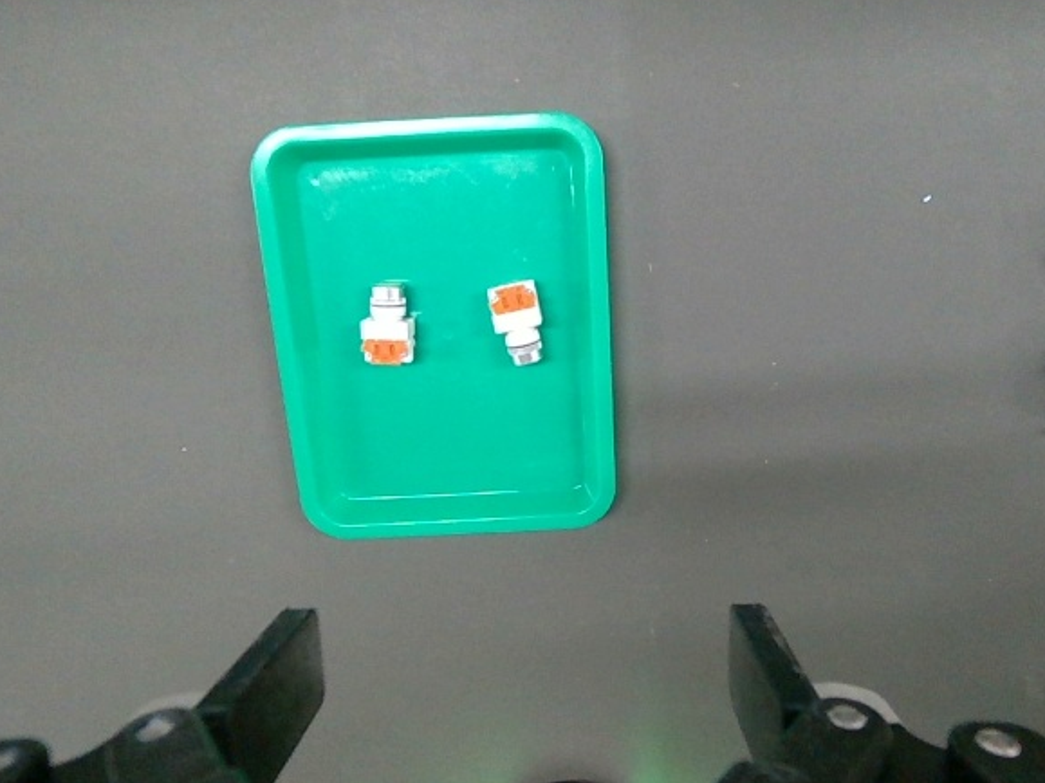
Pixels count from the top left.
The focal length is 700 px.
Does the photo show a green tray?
Yes.

